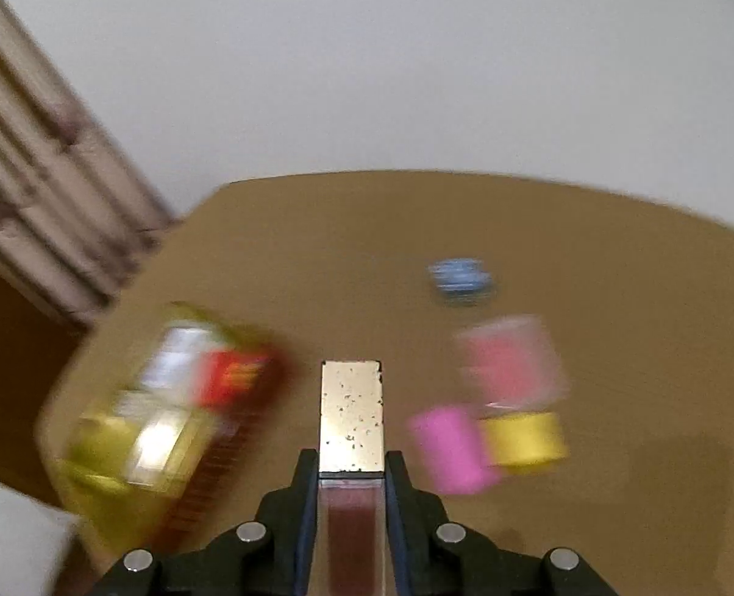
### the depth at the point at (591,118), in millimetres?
305 mm

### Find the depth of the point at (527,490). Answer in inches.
7.8 in

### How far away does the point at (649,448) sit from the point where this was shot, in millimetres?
184 mm

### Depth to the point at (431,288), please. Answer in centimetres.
34.0 cm

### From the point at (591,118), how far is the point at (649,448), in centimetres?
31.1 cm

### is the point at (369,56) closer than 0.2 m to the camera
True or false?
false

